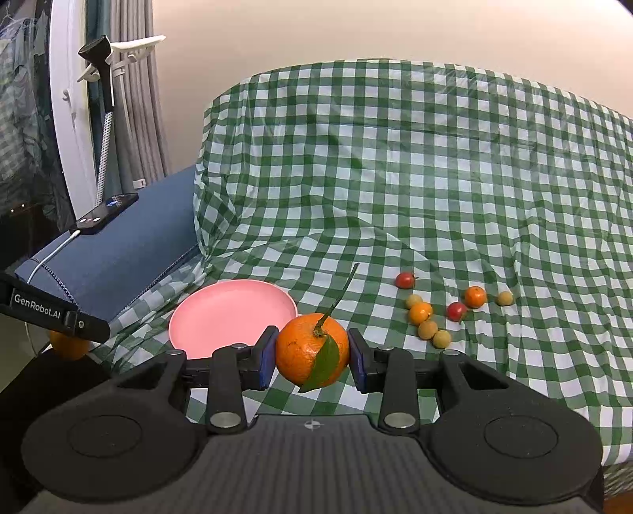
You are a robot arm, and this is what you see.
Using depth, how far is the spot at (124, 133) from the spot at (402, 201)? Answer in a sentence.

The direct distance between the spot at (124, 133) and the spot at (402, 201) works out to 86.6 centimeters.

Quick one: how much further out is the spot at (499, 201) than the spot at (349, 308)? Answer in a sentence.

Along the viewing axis, the spot at (499, 201) lies beyond the spot at (349, 308) by 12.7 centimeters.

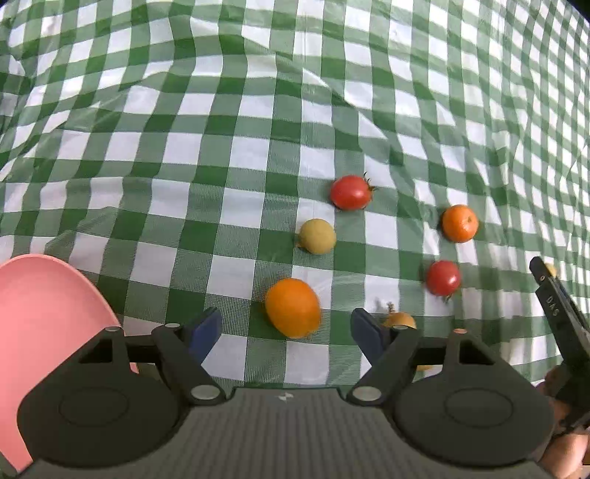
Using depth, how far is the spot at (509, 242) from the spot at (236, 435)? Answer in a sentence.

The direct distance between the spot at (509, 242) and the spot at (236, 435) works out to 35.8 centimeters.

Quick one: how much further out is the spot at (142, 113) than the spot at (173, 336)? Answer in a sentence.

Along the viewing axis, the spot at (142, 113) lies beyond the spot at (173, 336) by 13.4 centimeters.

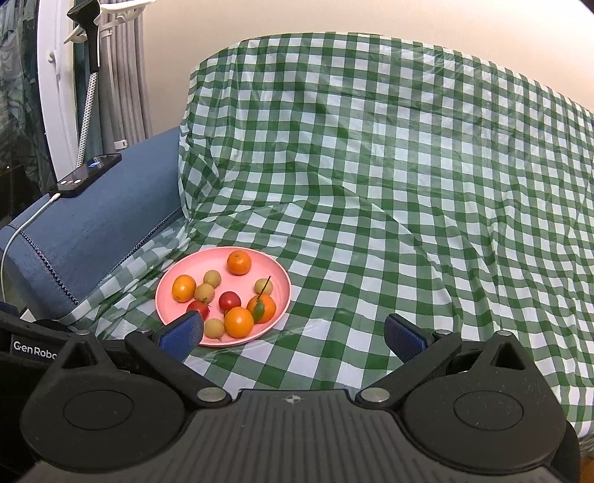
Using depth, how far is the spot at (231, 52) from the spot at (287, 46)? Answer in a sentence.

The direct distance between the spot at (231, 52) and the spot at (287, 46) works out to 16.1 centimeters.

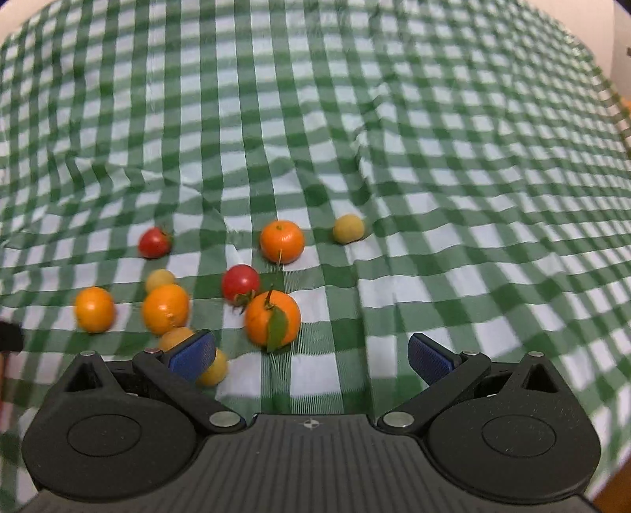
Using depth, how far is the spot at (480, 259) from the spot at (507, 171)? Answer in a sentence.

The direct distance between the spot at (480, 259) and the spot at (507, 171) works out to 20.4 centimeters.

